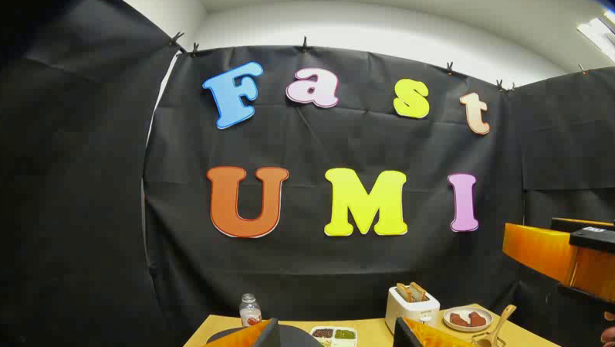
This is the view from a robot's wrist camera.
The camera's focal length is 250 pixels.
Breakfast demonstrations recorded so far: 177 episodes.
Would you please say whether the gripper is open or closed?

It is open.

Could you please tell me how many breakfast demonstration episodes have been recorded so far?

177 episodes

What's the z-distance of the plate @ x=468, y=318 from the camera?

~0.560 metres

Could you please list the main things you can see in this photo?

I can see colourful letters on a black cloth, and a table with a glass jar, a divided dish, a white toaster with bread, and a plate of food.

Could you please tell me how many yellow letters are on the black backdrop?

There are two yellow letters on the backdrop.

